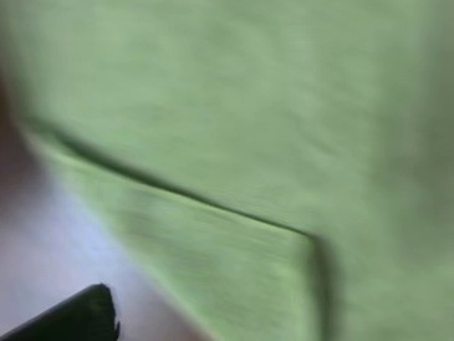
Compared with the jaws, is the cloth located at 342,84 on the left or the right? Answer: right
Using the camera on the wrist, should the hand be nudged up or down to point right at the cloth located at 342,84? Answer: up
Question for the scene: gripper goes 300 millimeters ahead in its facing direction — is the cloth located at 342,84 still beyond it? Write 1 for yes and 0 for no. Answer: 0
